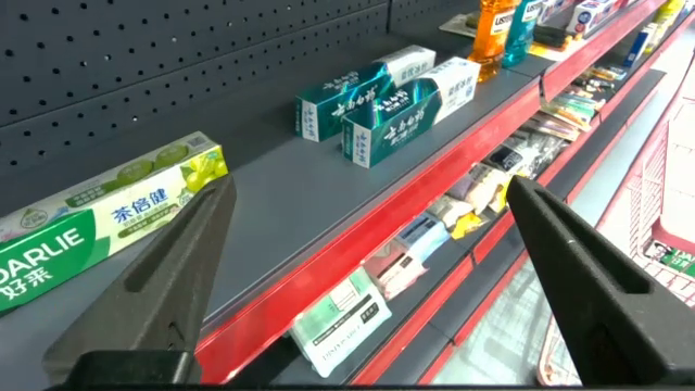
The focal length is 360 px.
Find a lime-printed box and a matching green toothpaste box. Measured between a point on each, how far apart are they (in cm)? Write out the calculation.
Lime-printed box: pixel (68, 231), depth ≈ 26.9 cm
Matching green toothpaste box: pixel (333, 98), depth ≈ 39.3 cm
Gap across the image ≈ 24.1 cm
Depth gap = 39.3 - 26.9 = 12.4 cm
Total distance = sqrt(gap across the image^2 + depth gap^2) = sqrt(24.1^2 + 12.4^2) = 27.1 cm
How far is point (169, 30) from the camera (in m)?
0.426
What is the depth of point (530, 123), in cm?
117.6
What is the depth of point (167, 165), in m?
0.309
